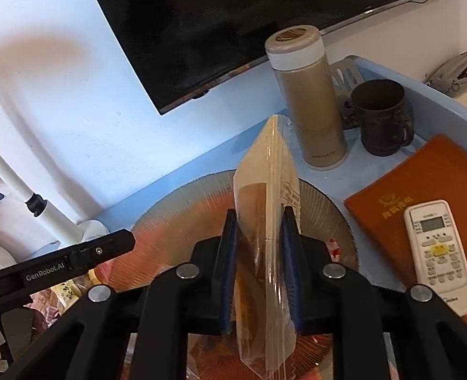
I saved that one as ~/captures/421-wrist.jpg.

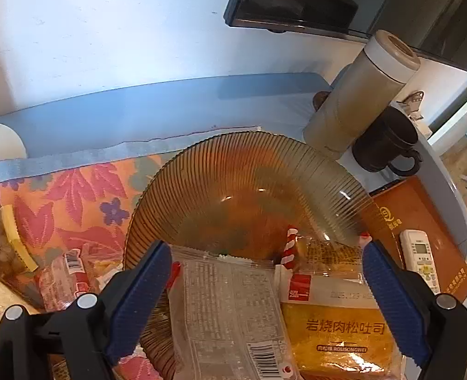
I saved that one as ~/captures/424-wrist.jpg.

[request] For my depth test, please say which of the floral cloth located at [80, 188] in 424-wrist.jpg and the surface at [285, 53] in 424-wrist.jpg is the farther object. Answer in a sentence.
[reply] From the camera's viewpoint, the farther of the floral cloth located at [80, 188] in 424-wrist.jpg and the surface at [285, 53] in 424-wrist.jpg is the surface at [285, 53] in 424-wrist.jpg.
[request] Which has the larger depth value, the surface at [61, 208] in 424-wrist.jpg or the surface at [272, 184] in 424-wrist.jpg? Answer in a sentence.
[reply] Between the surface at [272, 184] in 424-wrist.jpg and the surface at [61, 208] in 424-wrist.jpg, the one that lies farther from the camera is the surface at [272, 184] in 424-wrist.jpg.
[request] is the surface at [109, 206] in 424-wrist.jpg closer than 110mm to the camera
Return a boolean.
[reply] false
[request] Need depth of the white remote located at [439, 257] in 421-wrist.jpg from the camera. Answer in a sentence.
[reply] The white remote located at [439, 257] in 421-wrist.jpg has a depth from the camera of 209mm.
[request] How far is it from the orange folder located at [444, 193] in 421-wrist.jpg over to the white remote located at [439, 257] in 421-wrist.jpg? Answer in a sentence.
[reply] As the crow flies, the orange folder located at [444, 193] in 421-wrist.jpg to the white remote located at [439, 257] in 421-wrist.jpg is 92mm.
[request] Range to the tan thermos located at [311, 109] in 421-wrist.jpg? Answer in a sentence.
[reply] Judging by eye, the tan thermos located at [311, 109] in 421-wrist.jpg is 310mm from the camera.
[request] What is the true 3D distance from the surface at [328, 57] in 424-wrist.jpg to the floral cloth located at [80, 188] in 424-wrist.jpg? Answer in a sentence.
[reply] The real-world distance between the surface at [328, 57] in 424-wrist.jpg and the floral cloth located at [80, 188] in 424-wrist.jpg is approximately 480mm.
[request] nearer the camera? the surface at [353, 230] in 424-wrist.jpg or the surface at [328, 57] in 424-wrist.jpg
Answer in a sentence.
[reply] The surface at [353, 230] in 424-wrist.jpg and the surface at [328, 57] in 424-wrist.jpg differ in depth, and the closer of them is the surface at [353, 230] in 424-wrist.jpg.
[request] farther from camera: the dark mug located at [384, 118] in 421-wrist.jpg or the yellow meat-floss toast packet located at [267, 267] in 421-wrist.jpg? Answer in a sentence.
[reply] Comparing how far the dark mug located at [384, 118] in 421-wrist.jpg and the yellow meat-floss toast packet located at [267, 267] in 421-wrist.jpg are from the camera, the farther is the dark mug.
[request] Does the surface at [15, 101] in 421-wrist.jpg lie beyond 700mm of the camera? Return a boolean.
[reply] false
